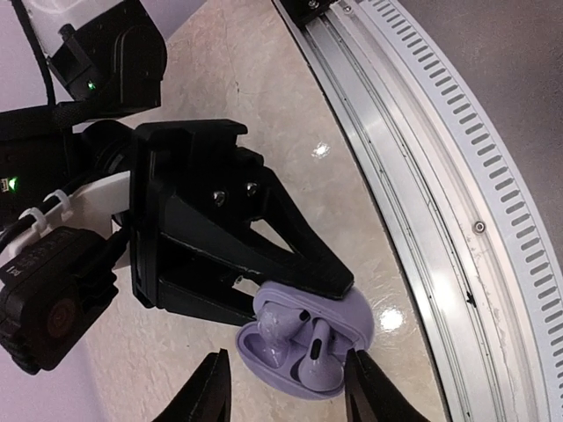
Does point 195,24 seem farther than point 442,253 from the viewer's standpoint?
Yes

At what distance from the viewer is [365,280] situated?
0.271m

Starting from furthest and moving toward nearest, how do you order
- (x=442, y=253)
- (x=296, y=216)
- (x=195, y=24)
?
1. (x=195, y=24)
2. (x=442, y=253)
3. (x=296, y=216)

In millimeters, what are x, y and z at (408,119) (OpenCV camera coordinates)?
(116, -85, 262)

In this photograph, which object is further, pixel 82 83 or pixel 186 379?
pixel 186 379

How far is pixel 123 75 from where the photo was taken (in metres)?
0.152

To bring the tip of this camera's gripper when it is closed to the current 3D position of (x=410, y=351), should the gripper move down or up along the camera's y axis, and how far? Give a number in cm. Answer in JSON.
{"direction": "down", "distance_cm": 7.2}

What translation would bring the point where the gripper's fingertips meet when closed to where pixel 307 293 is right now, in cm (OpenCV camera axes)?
(0.8, -2.0, 2.1)

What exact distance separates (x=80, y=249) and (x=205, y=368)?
6.0cm

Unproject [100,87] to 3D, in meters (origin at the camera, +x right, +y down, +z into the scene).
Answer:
(-0.107, -0.073, 0.152)

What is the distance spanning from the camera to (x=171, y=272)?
0.139 meters

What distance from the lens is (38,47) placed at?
147mm

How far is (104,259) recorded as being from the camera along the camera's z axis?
104mm

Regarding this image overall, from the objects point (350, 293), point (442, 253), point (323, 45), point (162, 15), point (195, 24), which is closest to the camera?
point (350, 293)

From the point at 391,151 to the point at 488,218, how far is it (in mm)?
106

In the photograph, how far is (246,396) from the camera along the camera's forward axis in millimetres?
327

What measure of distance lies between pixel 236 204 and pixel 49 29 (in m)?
0.174

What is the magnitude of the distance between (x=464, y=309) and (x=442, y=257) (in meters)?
0.049

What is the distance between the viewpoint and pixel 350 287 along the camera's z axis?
4.73 inches

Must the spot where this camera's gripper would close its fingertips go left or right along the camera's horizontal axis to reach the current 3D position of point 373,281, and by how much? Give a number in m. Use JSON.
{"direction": "right", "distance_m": 0.081}

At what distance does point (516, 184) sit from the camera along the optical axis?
20.5cm

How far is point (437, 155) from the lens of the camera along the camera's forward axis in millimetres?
246

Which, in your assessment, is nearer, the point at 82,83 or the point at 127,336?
the point at 82,83

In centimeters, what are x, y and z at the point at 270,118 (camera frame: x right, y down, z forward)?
(-1.4, -10.9, 35.3)

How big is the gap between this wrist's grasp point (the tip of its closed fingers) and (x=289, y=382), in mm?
20

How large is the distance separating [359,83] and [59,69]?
0.270m

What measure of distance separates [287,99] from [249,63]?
0.314 ft
